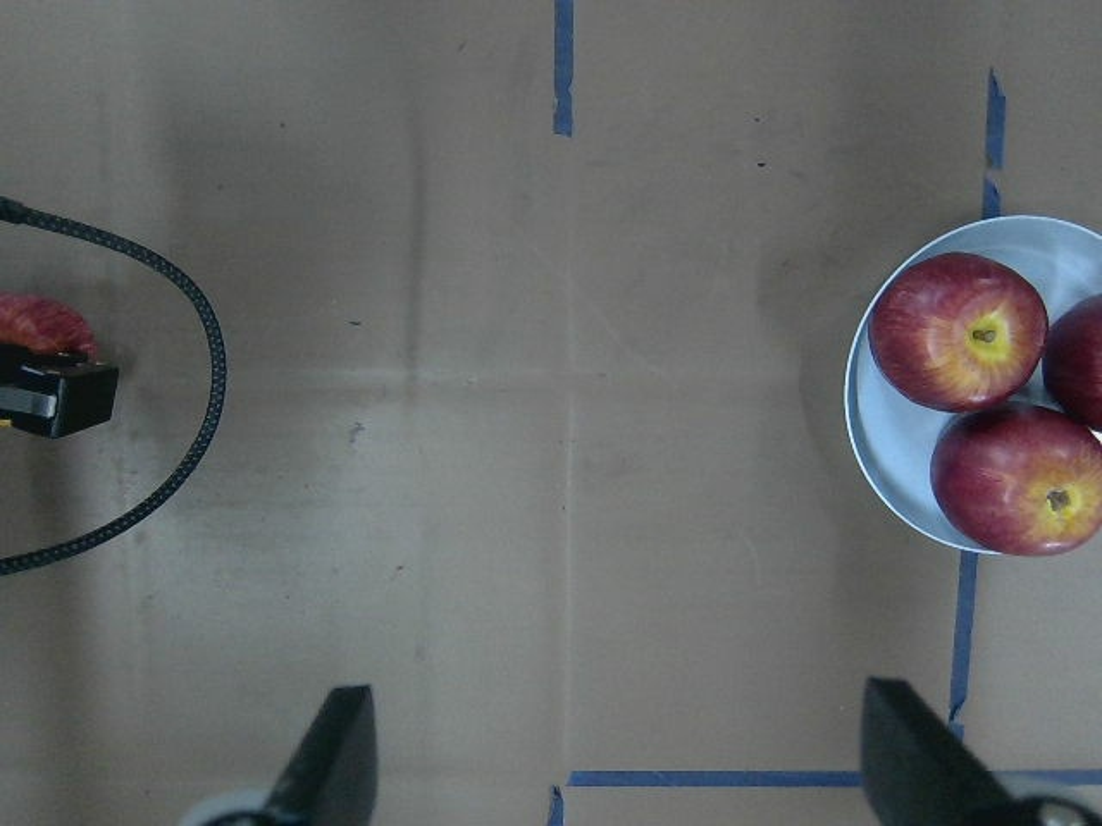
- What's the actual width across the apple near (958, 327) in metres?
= 0.078
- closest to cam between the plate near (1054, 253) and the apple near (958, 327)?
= apple
